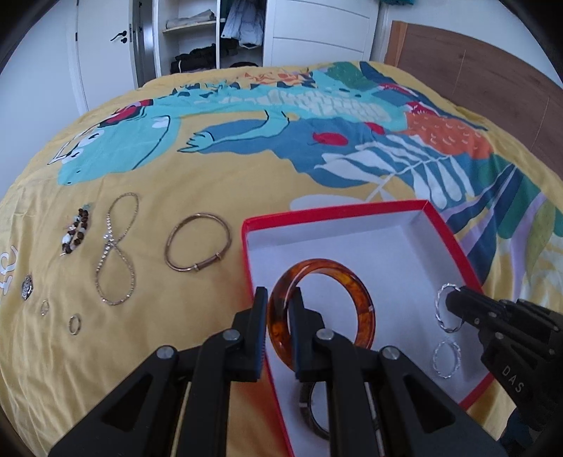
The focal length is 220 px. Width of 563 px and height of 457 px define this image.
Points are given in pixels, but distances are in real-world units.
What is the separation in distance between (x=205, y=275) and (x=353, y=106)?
0.549 metres

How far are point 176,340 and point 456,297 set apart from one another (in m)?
0.220

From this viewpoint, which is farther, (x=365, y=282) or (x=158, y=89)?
(x=158, y=89)

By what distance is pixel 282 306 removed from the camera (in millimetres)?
103

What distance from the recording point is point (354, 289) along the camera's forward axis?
136 mm

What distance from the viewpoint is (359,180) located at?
262 millimetres

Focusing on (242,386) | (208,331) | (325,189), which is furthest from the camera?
(325,189)

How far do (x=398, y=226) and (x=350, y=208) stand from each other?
8.1 cm

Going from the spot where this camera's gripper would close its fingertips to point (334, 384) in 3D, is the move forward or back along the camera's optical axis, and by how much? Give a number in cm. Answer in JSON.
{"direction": "back", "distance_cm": 7.8}

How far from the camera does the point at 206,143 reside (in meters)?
0.307

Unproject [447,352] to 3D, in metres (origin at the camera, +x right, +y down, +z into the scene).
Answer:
(0.160, 0.109, 0.135)

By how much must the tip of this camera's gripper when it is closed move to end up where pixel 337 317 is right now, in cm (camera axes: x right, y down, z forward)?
(4.7, 3.0, 3.0)

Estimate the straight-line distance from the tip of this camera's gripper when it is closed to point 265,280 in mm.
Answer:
49

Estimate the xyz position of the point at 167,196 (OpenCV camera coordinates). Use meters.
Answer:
(-0.134, -0.049, 0.234)

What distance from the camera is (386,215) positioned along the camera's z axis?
0.668 ft

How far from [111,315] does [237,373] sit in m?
0.161

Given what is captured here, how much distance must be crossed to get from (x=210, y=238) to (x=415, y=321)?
210mm

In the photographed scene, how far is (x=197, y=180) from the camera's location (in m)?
0.251

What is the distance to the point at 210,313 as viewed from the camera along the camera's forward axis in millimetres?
156

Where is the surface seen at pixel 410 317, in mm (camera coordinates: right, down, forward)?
(120, 73, 160)

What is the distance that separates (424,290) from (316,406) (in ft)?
0.488

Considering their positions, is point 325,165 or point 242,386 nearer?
point 242,386

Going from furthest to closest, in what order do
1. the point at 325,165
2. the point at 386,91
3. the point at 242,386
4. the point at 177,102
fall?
the point at 386,91, the point at 177,102, the point at 325,165, the point at 242,386

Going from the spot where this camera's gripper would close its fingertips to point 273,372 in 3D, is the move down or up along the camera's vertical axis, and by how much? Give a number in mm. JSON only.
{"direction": "down", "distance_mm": 63}

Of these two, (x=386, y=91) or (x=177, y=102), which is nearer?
(x=177, y=102)

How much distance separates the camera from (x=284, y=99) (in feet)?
1.494

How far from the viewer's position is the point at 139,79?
3.482 feet
